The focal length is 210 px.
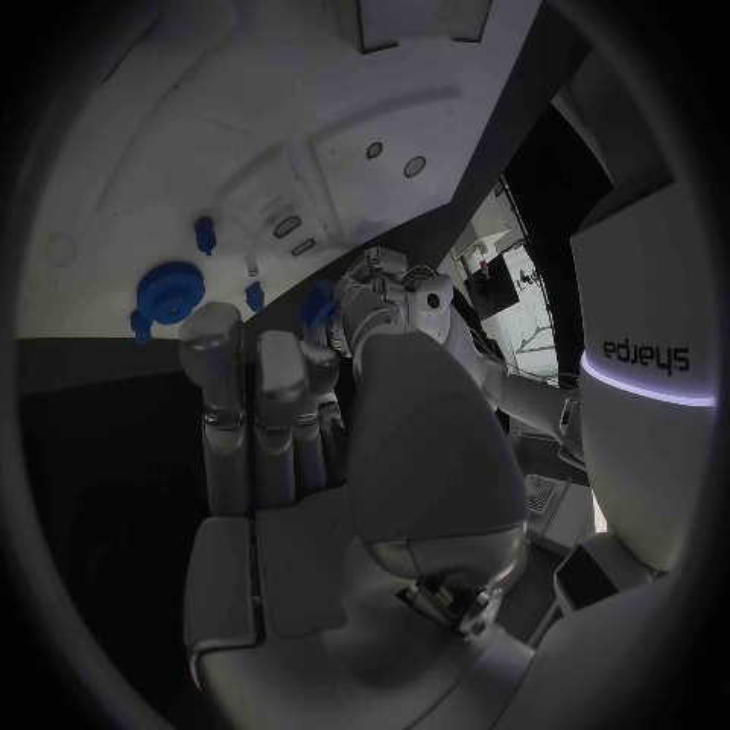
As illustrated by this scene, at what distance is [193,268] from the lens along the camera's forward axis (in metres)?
0.13

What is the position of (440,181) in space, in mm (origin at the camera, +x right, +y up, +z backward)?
(90, 164, -185)

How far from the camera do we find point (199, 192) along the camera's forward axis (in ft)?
0.28

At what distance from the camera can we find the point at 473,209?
0.30 metres

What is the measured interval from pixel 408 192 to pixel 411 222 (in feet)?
0.30

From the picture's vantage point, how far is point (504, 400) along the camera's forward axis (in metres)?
0.43

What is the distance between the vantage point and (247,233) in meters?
0.14

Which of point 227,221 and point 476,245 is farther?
point 476,245

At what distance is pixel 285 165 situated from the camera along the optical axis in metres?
0.10

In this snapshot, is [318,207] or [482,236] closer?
[318,207]

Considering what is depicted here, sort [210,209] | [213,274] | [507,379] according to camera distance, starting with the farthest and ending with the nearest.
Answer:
[507,379]
[213,274]
[210,209]

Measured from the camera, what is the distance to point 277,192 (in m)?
0.11

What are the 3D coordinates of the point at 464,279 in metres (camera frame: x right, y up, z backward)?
(0.986, 0.640, -1.713)

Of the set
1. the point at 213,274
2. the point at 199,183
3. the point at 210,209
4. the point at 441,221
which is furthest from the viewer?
the point at 441,221

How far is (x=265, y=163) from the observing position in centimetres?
9.2

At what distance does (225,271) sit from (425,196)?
227mm

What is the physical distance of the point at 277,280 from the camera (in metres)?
0.24

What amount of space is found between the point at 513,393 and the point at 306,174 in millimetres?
541

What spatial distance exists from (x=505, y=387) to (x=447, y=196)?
1.294 feet

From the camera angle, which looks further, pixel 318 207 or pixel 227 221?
pixel 318 207

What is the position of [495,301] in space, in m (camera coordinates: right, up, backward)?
(1.181, 0.435, -1.526)

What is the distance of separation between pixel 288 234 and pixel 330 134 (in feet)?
0.27

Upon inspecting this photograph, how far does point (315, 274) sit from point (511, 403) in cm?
49.7
